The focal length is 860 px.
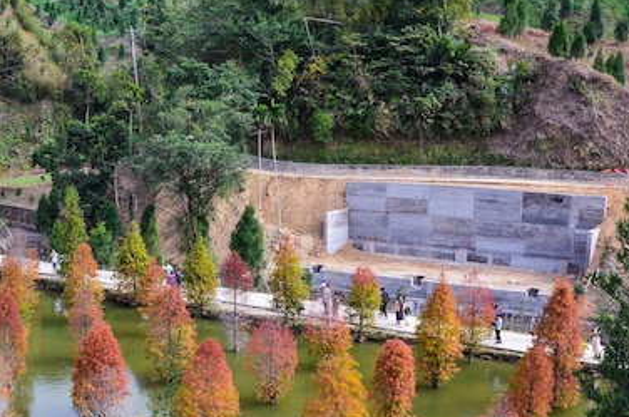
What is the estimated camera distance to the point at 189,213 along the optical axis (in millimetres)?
40304

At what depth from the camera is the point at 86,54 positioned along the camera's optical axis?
67.9 metres

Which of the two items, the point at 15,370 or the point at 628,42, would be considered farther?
the point at 628,42

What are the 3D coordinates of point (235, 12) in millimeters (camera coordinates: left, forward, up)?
(4736, 51893, 11580)

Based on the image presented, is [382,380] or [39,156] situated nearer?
[382,380]

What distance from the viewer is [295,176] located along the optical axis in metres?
43.8

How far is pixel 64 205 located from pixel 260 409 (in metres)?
20.8

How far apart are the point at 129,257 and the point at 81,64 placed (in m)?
36.5

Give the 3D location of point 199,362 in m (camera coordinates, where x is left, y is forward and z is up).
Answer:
(3.08, 22.93, -4.14)

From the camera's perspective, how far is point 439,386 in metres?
27.9

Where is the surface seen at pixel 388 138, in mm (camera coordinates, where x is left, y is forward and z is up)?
(-3885, 45783, 3661)

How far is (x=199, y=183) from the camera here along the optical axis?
39.6 metres

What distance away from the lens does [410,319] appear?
3344cm

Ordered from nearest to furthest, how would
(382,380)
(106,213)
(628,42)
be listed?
(382,380)
(106,213)
(628,42)

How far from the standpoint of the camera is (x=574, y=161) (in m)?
42.3

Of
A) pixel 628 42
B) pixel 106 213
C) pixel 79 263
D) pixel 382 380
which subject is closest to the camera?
pixel 382 380

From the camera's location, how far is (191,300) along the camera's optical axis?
33.6 metres

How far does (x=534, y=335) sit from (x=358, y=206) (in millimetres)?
14720

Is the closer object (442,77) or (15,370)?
(15,370)

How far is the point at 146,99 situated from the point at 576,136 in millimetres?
22238

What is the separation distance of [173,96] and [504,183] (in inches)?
643

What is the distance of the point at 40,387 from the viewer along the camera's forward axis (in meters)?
28.0

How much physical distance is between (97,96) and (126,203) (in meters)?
13.2
